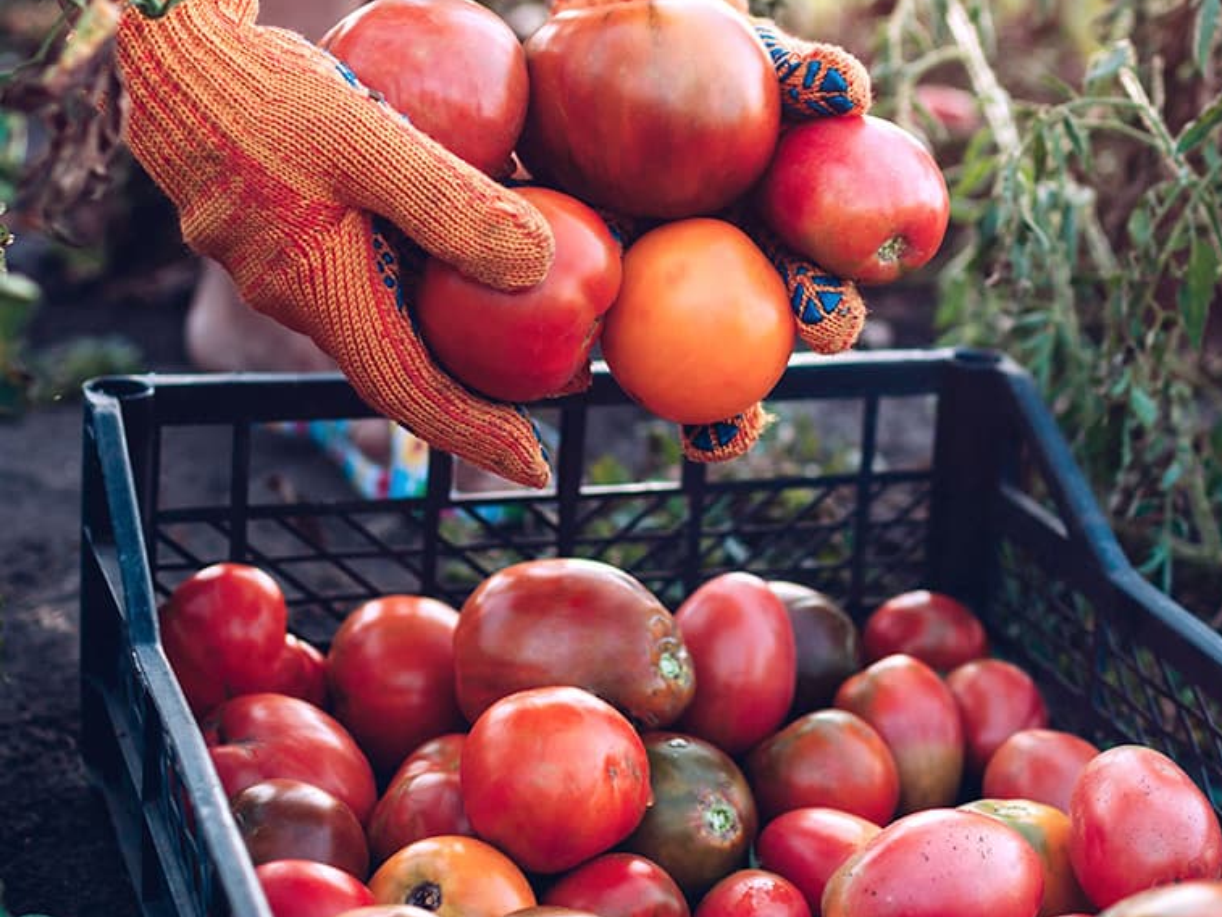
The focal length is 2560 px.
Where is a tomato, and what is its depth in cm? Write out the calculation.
Position in the image: (651, 105)
Endpoints: (531, 102), (777, 108)
Span in pixels = √((777 - 531)² + (108 - 102)²) = 246 px
Real span ≈ 8.5 cm
Depth = focal length · real span / span in pixels = 2560 · 8.5 / 246 = 88.5 cm
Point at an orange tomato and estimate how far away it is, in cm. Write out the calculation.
Position in the image: (698, 322)
Endpoints: (694, 422), (701, 218)
Span in pixels = √((701 - 694)² + (422 - 218)²) = 204 px
Real span ≈ 7.1 cm
Depth = focal length · real span / span in pixels = 2560 · 7.1 / 204 = 89.1 cm
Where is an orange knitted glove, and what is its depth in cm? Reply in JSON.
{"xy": [320, 199], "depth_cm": 85.7}
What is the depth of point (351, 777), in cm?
96.7
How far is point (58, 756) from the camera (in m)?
1.119
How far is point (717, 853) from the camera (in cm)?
95.6
